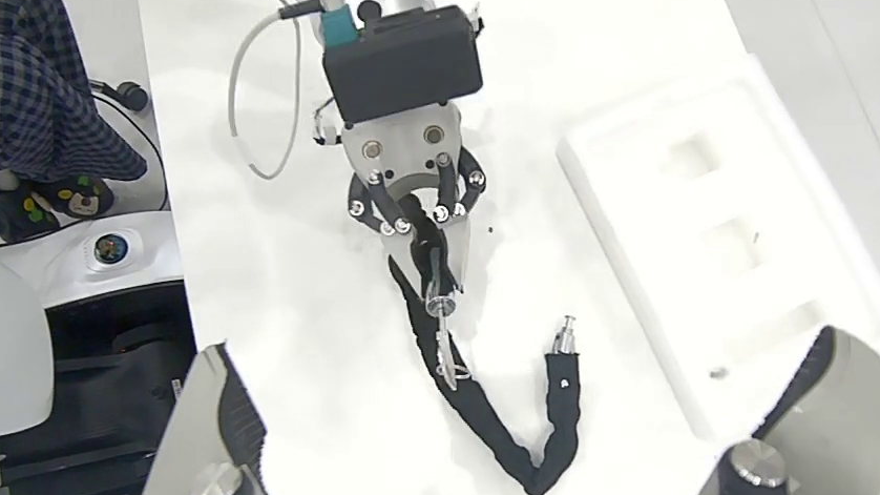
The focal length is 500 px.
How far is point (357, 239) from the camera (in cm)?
47.7
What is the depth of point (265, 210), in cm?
48.0
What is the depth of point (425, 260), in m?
0.324
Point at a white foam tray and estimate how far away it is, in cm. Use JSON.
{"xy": [732, 246], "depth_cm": 44.6}
